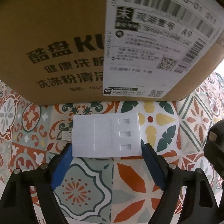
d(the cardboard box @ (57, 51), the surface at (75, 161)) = 117 millimetres.
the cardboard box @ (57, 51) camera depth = 56 millimetres.
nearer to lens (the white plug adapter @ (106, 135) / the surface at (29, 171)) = The surface at (29, 171).
